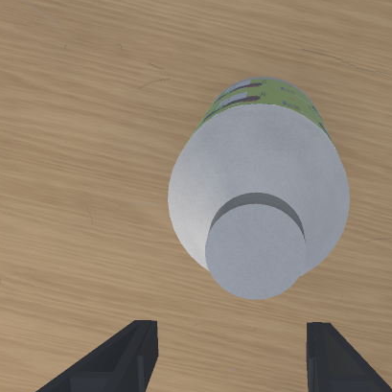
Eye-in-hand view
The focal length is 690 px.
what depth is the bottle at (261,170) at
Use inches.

9 inches

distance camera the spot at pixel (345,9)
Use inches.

14 inches

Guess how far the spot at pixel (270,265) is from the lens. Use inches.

8 inches

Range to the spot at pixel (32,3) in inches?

15 inches

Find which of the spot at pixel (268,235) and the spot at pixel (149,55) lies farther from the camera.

the spot at pixel (149,55)

